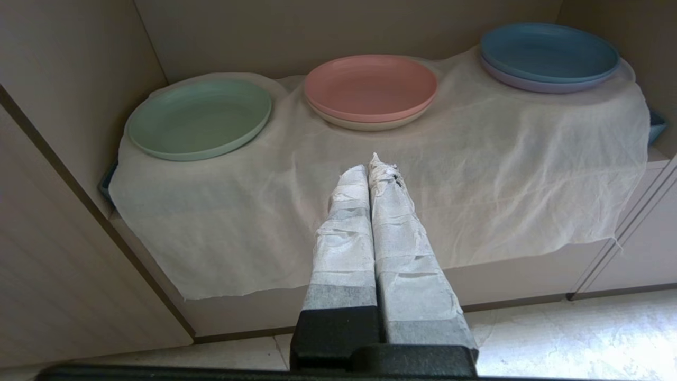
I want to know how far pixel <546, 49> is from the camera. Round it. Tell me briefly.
The z-distance from the camera to pixel <546, 49> is 55 cm.
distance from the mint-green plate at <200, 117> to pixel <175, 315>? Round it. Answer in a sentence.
In the real scene, the mint-green plate at <200, 117> and pixel <175, 315> are separated by 35 cm, point to point.
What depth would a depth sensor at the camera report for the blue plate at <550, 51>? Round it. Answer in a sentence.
From where the picture was taken, the blue plate at <550, 51> is about 54 cm away.
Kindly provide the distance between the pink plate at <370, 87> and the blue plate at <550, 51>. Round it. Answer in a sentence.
The pink plate at <370, 87> and the blue plate at <550, 51> sit about 30 cm from each other.
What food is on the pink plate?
None; the pink plate is empty.
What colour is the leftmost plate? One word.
Green
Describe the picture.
A gripper with tape-wrapped fingers points toward several pastel plates resting on a pale cloth in a cabinet nook.
